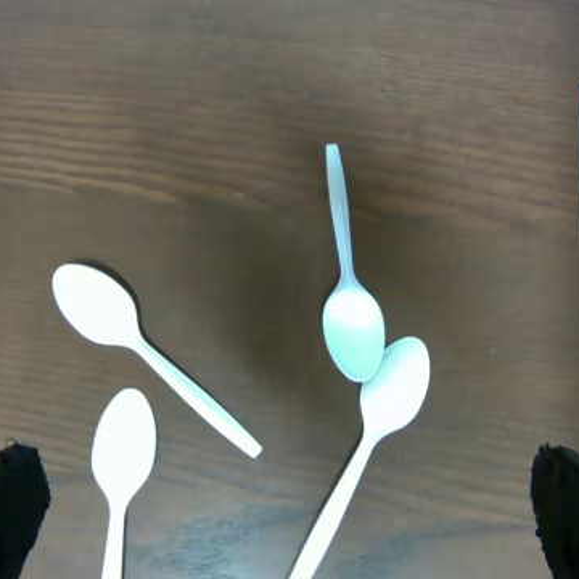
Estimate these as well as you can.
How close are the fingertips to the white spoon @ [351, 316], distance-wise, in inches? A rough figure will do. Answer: 9
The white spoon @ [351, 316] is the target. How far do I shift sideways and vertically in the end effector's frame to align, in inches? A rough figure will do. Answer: 2 right, 3 down
